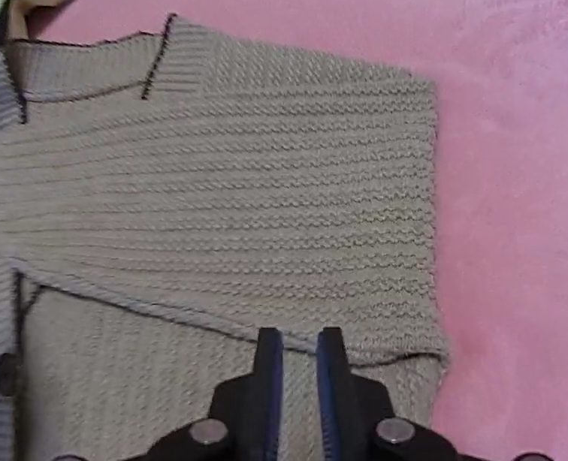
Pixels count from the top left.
Q: Hey, which is nearer the camera, the bed near (560, 20) or the spot at pixel (22, 124)? Answer in a sentence.
A: Looking at the bed near (560, 20) and the spot at pixel (22, 124), what sits nearer the lens is the bed near (560, 20).
Q: For this photo, is the spot at pixel (409, 408) or the spot at pixel (344, 96) closer to the camera? Answer in a sentence.
A: Of the spot at pixel (409, 408) and the spot at pixel (344, 96), the one in front from the camera's view is the spot at pixel (409, 408).
Q: For this image, determine the depth of the spot at pixel (488, 424). Measure in inches. A rough figure will do. Answer in a sentence.
A: The camera is separated from the spot at pixel (488, 424) by 8 inches.
Q: What's the distance between the spot at pixel (13, 32) and the bed near (560, 20) (inches)? A rough figure will do. Answer in a sentence.
A: The direct distance between the spot at pixel (13, 32) and the bed near (560, 20) works out to 20 inches.
Q: Need the farther of the spot at pixel (13, 32) and the spot at pixel (127, 370) from the camera. Answer in a sentence.
A: Between the spot at pixel (13, 32) and the spot at pixel (127, 370), the one lying at greater depth is the spot at pixel (13, 32).
Q: what depth is the spot at pixel (139, 319) at
Measure in inches. A rough figure will do. Answer in a sentence.
A: Seen from the camera, the spot at pixel (139, 319) lies at a depth of 10 inches.
